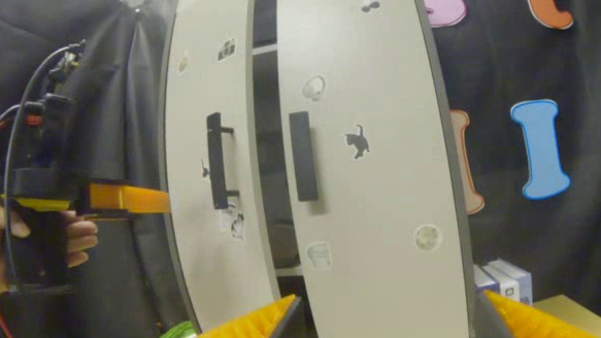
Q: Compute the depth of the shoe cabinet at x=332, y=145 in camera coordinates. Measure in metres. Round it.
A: 0.48
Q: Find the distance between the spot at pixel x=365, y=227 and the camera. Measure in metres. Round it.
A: 0.47
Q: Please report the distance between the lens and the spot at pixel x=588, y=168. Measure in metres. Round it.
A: 0.67
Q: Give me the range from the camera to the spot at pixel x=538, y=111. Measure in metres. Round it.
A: 0.71
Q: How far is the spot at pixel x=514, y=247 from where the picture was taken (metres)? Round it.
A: 0.73
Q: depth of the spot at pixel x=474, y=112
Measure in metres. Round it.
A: 0.76
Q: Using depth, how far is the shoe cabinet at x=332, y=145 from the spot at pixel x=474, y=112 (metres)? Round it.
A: 0.50
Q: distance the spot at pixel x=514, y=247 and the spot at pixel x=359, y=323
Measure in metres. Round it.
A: 0.55
